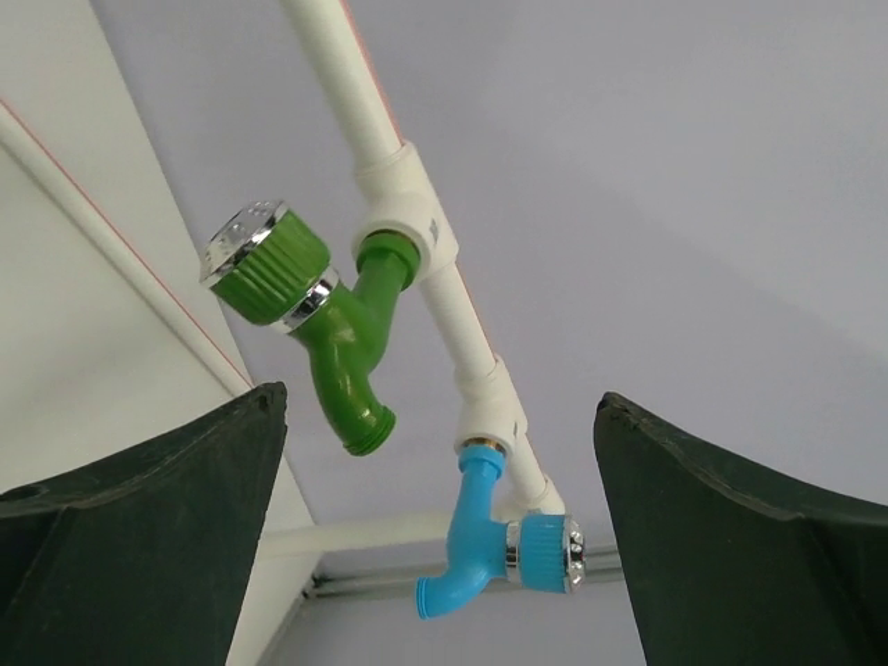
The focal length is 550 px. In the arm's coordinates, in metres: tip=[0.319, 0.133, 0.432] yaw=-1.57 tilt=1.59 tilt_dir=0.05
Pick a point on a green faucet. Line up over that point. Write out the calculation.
Green faucet: at (326, 323)
Spot straight below the gripper: left of the picture
Offset right in the picture ≈ -0.003 m
Offset up in the picture ≈ 0.040 m
Picture right, in the arm's axes = (cos(yaw), sin(yaw)) = (cos(-1.57), sin(-1.57)) = (0.001, -1.000)
Picture up, in the arm's axes = (-sin(yaw), cos(yaw)) = (1.000, 0.001)
Move = offset right × picture right + offset up × picture up = -0.003 × (0.001, -1.000) + 0.040 × (1.000, 0.001) = (0.040, 0.003) m
Target = tip + move = (0.319, 0.133) + (0.040, 0.003) = (0.359, 0.136) m
Distance to move = √(0.040² + 0.003²) = 0.040 m
Already lined up (within 0.02 m)? 0.040 ≥ 0.02, so no
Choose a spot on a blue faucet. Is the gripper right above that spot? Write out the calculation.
Blue faucet: at (489, 545)
Spot straight below the gripper: left of the picture
Offset right in the picture ≈ 0.151 m
Offset up in the picture ≈ 0.019 m
Picture right, in the arm's axes = (cos(yaw), sin(yaw)) = (cos(-1.57), sin(-1.57)) = (0.001, -1.000)
Picture up, in the arm's axes = (-sin(yaw), cos(yaw)) = (1.000, 0.001)
Move = offset right × picture right + offset up × picture up = 0.151 × (0.001, -1.000) + 0.019 × (1.000, 0.001) = (0.019, -0.151) m
Target = tip + move = (0.319, 0.133) + (0.019, -0.151) = (0.338, -0.018) m
Distance to move = √(0.019² + (-0.151)²) = 0.152 m
Lined up (within 0.02 m)? 0.152 ≥ 0.02, so no
